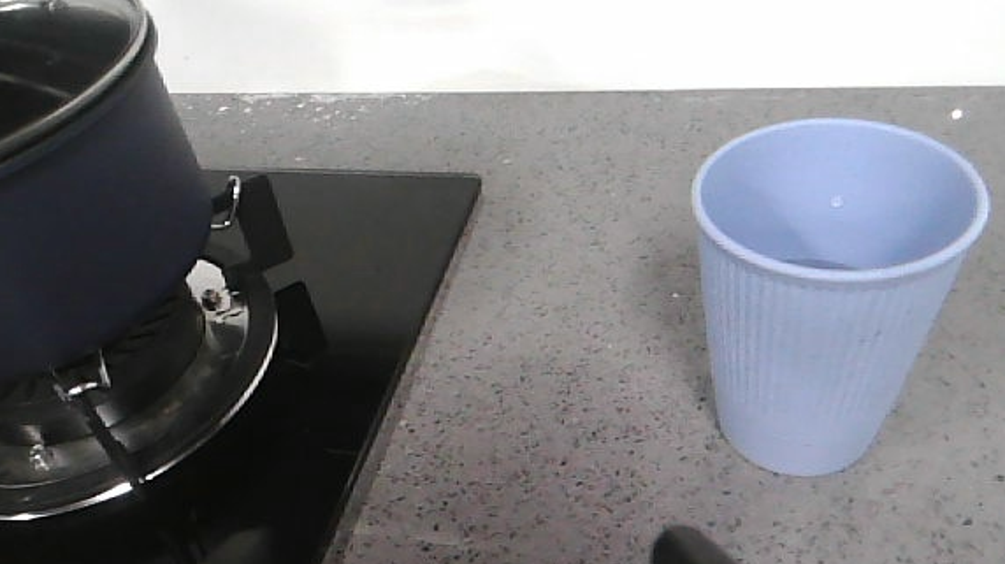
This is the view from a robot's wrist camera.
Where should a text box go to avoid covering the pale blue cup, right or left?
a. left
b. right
a

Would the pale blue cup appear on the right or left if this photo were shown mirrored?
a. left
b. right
a

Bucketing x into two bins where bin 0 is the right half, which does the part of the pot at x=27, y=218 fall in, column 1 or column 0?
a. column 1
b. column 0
a

